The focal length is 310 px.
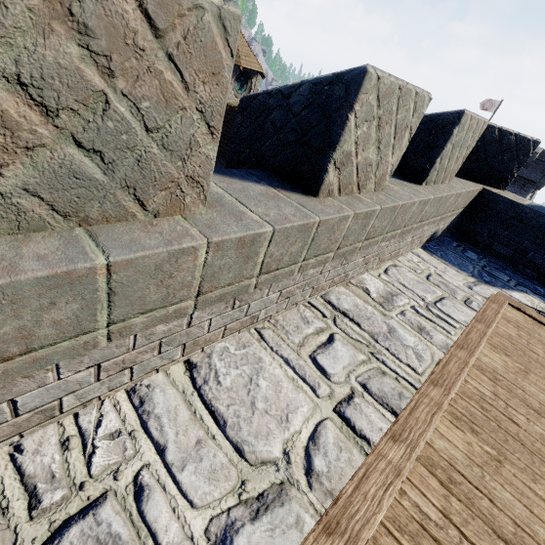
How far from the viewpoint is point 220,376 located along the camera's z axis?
2.19 metres

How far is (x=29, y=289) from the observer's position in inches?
43.8

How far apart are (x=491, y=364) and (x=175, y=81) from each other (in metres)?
3.80

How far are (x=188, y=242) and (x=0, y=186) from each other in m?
0.75

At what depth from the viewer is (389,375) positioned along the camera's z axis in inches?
108

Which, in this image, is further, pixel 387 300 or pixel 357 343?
pixel 387 300

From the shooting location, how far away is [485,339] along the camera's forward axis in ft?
12.0

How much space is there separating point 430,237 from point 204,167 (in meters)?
5.05

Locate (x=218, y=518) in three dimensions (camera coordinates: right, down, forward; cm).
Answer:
(-27, 123, 152)

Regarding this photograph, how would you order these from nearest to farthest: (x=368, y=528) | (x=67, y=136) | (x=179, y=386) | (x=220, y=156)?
1. (x=67, y=136)
2. (x=368, y=528)
3. (x=179, y=386)
4. (x=220, y=156)

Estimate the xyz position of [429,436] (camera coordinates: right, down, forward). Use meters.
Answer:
(1.15, 1.22, 2.35)

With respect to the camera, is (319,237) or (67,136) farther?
(319,237)

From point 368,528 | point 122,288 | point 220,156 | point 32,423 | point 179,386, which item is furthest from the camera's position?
point 220,156

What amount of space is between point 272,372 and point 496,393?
7.27ft

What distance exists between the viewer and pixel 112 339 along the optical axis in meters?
1.56

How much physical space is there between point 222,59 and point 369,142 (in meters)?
1.74

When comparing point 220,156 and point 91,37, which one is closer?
point 91,37

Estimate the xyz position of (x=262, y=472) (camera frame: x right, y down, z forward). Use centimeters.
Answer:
(-6, 115, 177)

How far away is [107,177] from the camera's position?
4.48ft

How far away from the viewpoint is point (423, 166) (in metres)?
4.47

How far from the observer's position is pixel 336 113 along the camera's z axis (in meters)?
2.43

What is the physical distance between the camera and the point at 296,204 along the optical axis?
247 cm

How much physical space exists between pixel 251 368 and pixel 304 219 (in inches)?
46.3
